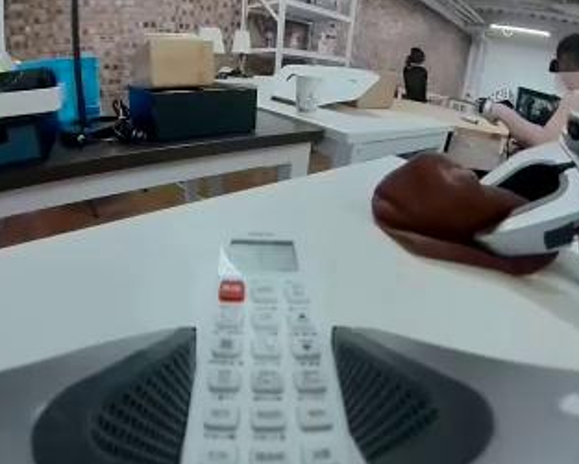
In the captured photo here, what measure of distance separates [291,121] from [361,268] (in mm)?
536

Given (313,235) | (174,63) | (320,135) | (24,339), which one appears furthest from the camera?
(320,135)

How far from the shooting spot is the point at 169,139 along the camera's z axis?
0.416m

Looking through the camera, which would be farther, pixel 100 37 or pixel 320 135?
pixel 100 37

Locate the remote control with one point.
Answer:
(258, 383)

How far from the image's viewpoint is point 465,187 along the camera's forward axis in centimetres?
19.6

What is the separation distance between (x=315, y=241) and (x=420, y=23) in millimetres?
5722

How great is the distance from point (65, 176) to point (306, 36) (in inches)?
132.63

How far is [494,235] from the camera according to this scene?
0.193 metres

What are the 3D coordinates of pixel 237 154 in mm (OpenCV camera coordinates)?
(-95, -144, 496)

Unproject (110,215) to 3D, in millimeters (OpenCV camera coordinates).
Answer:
(-1110, -80, 1528)

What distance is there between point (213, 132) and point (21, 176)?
12.36 inches

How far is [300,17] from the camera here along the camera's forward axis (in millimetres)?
2503

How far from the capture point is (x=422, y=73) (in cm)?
251.9

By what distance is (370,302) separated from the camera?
0.538ft

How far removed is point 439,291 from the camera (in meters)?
0.177

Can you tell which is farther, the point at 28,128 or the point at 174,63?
the point at 174,63

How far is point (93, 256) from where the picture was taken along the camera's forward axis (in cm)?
16.4
